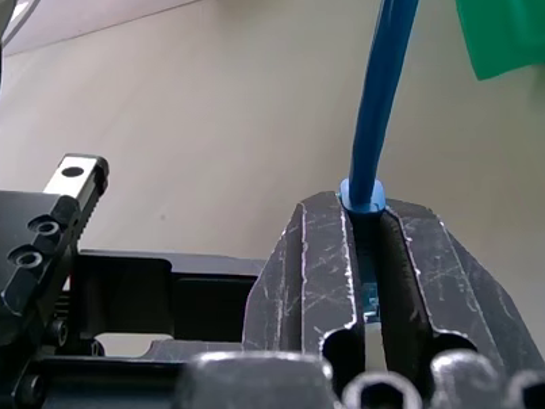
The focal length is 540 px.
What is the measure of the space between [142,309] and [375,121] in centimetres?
8.3

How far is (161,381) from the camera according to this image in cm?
10.1

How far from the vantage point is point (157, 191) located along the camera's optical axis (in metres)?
0.260

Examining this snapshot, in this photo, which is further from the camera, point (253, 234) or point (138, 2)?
point (138, 2)

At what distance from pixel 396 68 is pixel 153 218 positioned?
191 millimetres

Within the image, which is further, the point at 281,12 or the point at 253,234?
the point at 281,12

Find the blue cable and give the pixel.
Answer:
(392, 56)

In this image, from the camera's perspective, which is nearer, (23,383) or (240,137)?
(23,383)

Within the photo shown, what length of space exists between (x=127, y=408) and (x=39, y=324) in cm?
2.3

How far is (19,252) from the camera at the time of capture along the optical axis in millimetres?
102

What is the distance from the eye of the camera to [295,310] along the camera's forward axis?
6.5cm

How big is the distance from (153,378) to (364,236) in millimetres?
48

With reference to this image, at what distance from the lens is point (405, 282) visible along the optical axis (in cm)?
7.0

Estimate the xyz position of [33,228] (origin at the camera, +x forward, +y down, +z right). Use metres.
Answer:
(0.107, 0.005, -0.046)

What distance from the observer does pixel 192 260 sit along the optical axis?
5.30 inches

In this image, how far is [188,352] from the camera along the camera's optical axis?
124mm

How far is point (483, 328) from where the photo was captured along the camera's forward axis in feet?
0.203

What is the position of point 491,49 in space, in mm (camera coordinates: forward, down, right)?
(150, -45, 64)
